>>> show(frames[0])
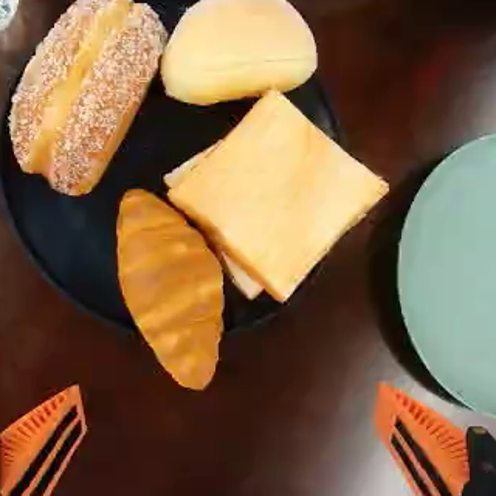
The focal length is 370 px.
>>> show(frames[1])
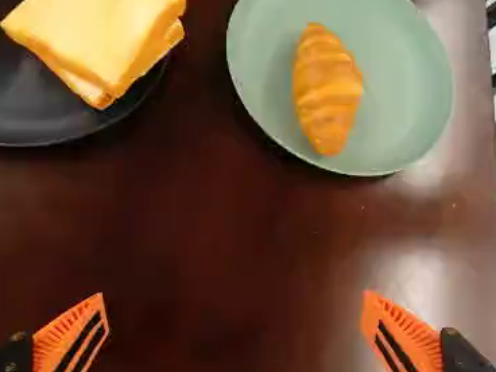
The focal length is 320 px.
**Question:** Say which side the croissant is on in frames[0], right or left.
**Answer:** left

